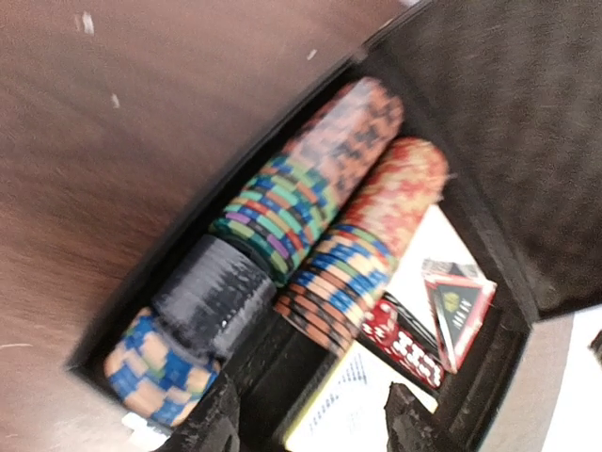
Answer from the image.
[request] Camera distance of the point at (193, 389)?
[reply] About 0.101 m.
[request] What's the distance to the point at (34, 186) from the camera position?
[reply] About 0.107 m.
[request] Measure the point at (193, 389) to the point at (90, 20), straight line.
[reply] About 0.191 m.
[request] What distance separates the point at (289, 346) from the point at (159, 244)?
[reply] About 0.080 m.
